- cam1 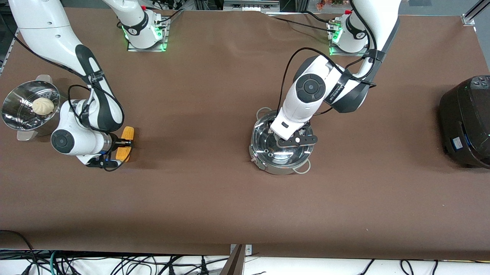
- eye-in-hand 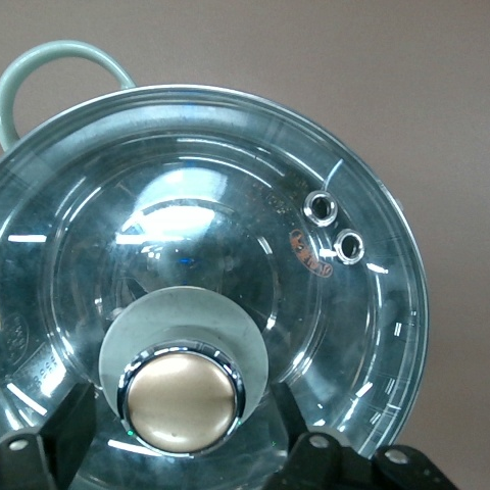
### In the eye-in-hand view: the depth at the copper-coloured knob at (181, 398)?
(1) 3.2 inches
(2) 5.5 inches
(2)

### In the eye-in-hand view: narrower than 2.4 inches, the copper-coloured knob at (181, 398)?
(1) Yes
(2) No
(1)

